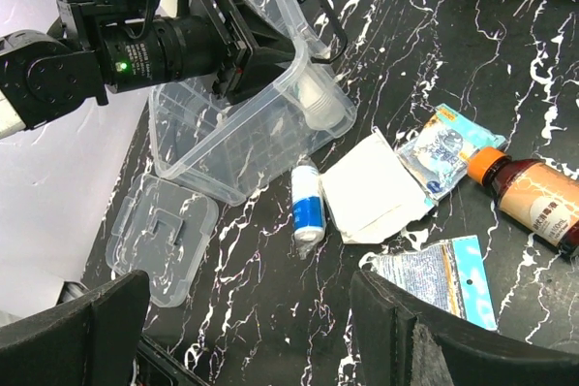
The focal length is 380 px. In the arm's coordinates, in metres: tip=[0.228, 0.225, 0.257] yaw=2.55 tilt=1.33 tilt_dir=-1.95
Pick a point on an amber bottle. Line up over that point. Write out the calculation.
Amber bottle: at (528, 189)
Going straight down, the gripper lands at: (437, 332)
Error right in the image ≈ 0.091 m
Error up in the image ≈ 0.089 m
Image right, in the arm's axes = (cos(yaw), sin(yaw)) = (cos(2.55), sin(2.55)) = (-0.830, 0.558)
Image up, in the arm's axes = (-sin(yaw), cos(yaw)) = (-0.558, -0.830)
Move = error right · image right + error up · image up = 0.091 · (-0.830, 0.558) + 0.089 · (-0.558, -0.830) = (-0.125, -0.023) m
New position = tip + move = (0.228, 0.225) + (-0.125, -0.023) = (0.103, 0.202) m
Distance to move = √((-0.125)² + (-0.023)²) = 0.127 m
Already lined up (within 0.02 m)? 0.127 ≥ 0.02, so no
